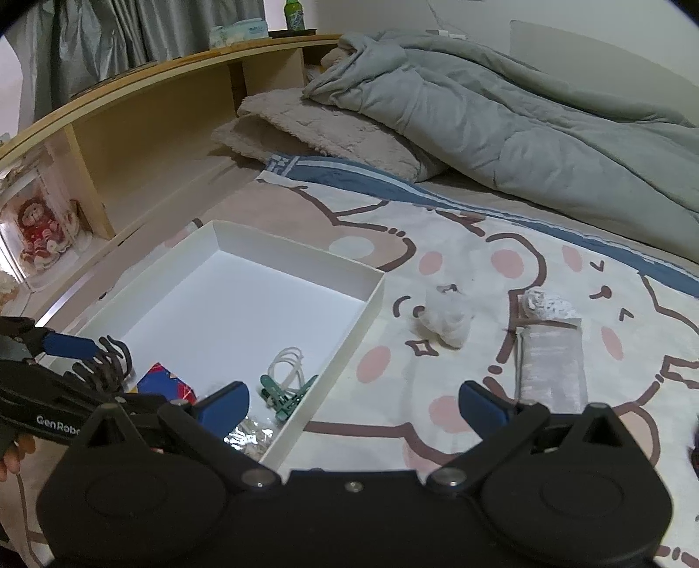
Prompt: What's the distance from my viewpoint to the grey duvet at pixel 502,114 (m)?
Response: 0.545 meters

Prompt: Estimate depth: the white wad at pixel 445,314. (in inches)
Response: 12.4 inches

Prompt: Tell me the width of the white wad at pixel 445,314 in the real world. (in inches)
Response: 2.3 inches

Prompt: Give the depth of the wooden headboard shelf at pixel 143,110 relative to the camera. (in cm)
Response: 62.2 centimeters

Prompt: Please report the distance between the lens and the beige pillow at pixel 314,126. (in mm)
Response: 564 millimeters

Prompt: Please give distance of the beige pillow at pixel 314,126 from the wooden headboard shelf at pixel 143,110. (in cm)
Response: 52.4 centimeters

